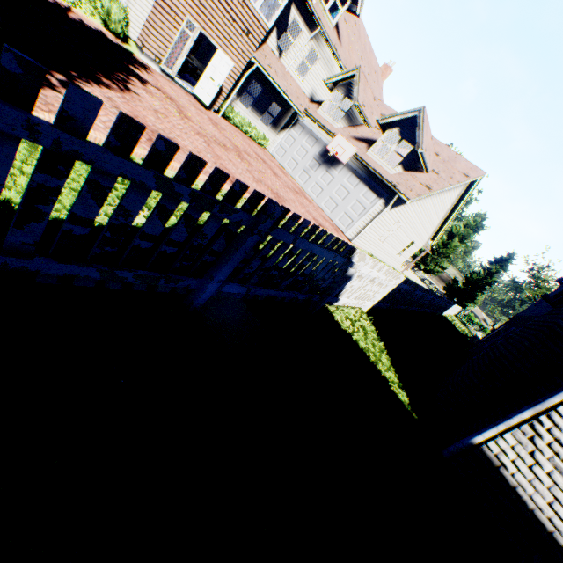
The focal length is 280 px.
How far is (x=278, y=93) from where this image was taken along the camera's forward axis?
1752 cm

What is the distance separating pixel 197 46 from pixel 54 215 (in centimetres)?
2621

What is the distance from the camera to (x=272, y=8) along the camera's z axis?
14.0 meters

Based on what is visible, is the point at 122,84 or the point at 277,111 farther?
the point at 277,111

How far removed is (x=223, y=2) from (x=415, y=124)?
10.5 metres

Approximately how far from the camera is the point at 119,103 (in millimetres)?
6852

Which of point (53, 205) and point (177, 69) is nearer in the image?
point (53, 205)

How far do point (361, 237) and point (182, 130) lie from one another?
1052 centimetres

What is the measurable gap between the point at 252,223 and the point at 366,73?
26.6 metres

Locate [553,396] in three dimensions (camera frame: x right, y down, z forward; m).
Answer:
(3.43, 1.45, 3.54)

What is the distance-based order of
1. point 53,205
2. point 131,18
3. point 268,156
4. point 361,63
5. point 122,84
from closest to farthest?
point 53,205
point 122,84
point 131,18
point 268,156
point 361,63

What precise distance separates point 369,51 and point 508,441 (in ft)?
97.0

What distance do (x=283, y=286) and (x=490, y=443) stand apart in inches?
138

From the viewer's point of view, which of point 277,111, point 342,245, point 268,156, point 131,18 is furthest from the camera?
point 277,111

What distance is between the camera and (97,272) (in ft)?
6.40

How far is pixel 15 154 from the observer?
4.17ft

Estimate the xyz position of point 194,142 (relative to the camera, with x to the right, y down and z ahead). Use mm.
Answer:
(-2621, -4191, 8516)

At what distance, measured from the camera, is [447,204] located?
61.6 ft

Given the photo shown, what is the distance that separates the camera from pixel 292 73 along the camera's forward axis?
17016mm

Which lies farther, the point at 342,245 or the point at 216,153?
the point at 216,153

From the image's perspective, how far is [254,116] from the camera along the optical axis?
58.5 ft

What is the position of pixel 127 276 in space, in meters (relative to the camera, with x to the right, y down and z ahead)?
(-1.16, -0.04, 2.13)

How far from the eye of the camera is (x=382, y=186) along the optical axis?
15.1 metres
